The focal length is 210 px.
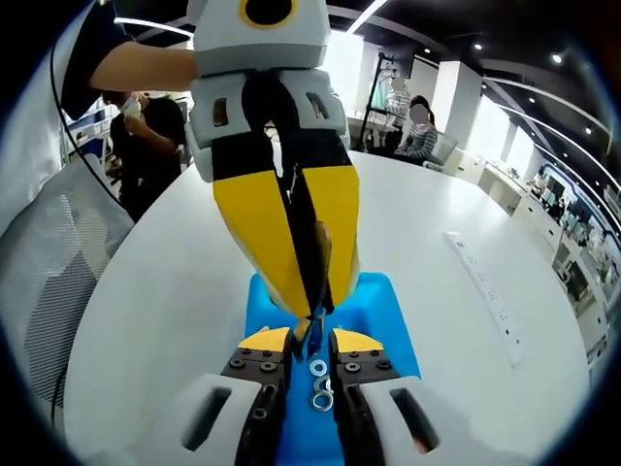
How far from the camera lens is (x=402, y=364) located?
127 millimetres

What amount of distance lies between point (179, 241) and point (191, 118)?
0.225 m

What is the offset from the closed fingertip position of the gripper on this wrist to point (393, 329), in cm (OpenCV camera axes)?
(6.5, 1.6, 2.6)

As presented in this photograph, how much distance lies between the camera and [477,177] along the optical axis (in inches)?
82.00

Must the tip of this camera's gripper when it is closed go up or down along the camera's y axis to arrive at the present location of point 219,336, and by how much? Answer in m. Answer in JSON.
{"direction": "down", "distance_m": 0.031}

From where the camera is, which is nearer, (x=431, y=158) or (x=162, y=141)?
(x=162, y=141)

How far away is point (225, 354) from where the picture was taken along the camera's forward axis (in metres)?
0.150

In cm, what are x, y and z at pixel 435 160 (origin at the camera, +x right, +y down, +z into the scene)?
(122.5, -77.1, 167.4)

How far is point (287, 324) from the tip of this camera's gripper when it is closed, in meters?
0.068

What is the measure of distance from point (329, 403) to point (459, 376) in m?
0.151

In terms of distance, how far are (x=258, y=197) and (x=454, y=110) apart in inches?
170.79

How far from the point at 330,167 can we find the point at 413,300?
0.220 meters

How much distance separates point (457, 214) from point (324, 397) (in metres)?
0.523

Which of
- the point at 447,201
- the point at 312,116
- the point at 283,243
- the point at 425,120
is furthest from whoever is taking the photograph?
the point at 425,120

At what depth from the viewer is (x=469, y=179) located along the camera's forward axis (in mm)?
2309

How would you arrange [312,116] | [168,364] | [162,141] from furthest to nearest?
[162,141] > [168,364] > [312,116]

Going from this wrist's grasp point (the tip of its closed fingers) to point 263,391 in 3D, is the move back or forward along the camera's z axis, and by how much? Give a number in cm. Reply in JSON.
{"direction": "back", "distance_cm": 7.3}

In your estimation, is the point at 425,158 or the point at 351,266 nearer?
the point at 351,266

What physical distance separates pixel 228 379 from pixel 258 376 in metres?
0.012

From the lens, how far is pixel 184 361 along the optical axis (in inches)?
5.26

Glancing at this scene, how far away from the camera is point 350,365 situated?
7.2cm

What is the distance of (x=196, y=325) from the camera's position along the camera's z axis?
16.5 centimetres

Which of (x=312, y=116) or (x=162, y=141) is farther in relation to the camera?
(x=162, y=141)

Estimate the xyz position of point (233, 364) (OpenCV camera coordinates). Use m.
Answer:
(-0.031, 0.049, 0.064)

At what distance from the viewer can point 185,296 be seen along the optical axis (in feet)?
0.610

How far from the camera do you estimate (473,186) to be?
733mm

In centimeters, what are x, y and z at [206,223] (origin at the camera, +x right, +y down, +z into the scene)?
(-16.1, -2.2, 28.2)
